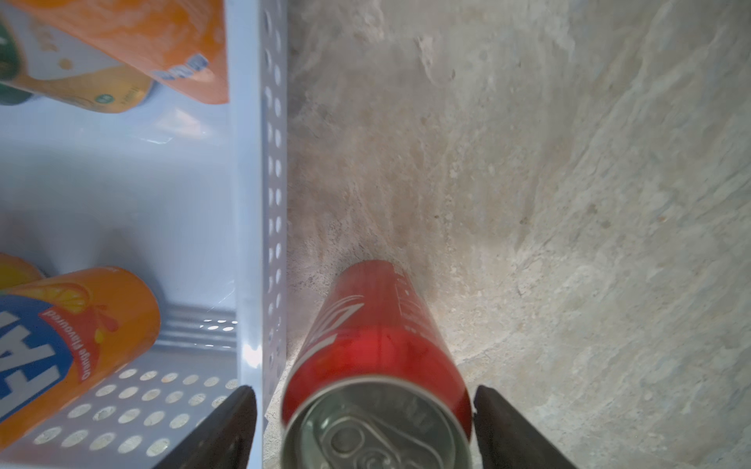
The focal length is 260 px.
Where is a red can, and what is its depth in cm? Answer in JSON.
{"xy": [376, 380], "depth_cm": 7.2}
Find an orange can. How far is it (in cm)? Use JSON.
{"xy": [79, 321], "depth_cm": 13.8}
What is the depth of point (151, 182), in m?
0.175
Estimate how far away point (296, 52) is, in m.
0.158
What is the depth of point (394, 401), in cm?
7.3
